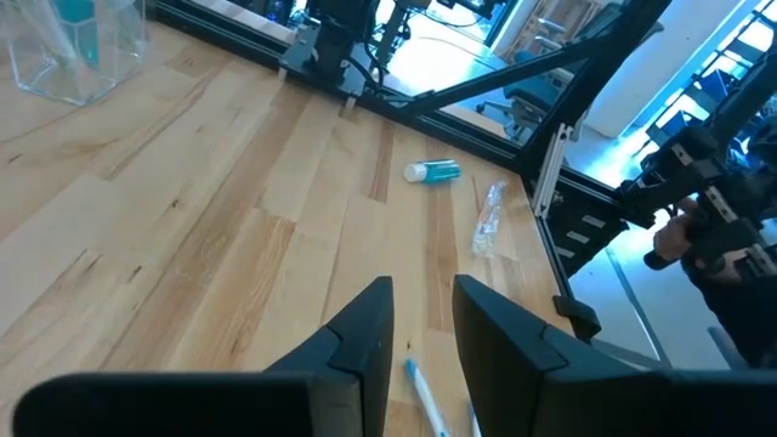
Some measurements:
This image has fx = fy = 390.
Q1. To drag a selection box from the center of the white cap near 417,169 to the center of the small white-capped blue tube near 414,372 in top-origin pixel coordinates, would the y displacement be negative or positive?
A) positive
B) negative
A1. A) positive

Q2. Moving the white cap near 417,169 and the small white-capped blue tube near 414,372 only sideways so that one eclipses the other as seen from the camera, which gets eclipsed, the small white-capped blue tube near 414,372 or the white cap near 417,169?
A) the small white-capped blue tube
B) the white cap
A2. B) the white cap

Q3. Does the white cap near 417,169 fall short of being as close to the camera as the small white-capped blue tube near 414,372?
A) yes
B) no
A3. A) yes

